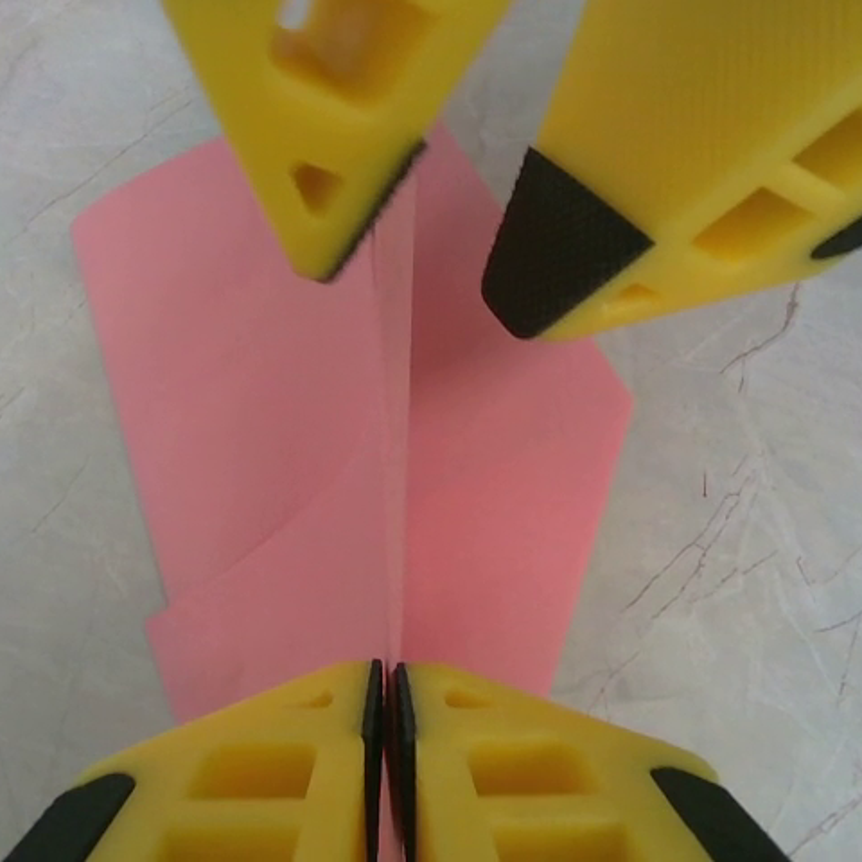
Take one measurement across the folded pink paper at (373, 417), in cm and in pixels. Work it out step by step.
True size ≈ 10.5 cm
Edges: (124, 435), (631, 399)
Size in the image = √((631 − 124)² + (435 − 399)²) = 508 px
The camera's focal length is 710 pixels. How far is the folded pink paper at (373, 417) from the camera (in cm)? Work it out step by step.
Distance from the camera = focal length × true size ÷ size in the image = 710 × 10.5 ÷ 508 = 14.7 cm
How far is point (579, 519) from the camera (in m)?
0.132
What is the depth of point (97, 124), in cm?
19.5
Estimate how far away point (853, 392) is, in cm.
13.9
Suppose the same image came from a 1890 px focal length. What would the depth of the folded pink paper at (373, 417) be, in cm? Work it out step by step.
Distance from the camera = focal length × true size ÷ size in the image = 1890 × 10.5 ÷ 508 = 39.1 cm
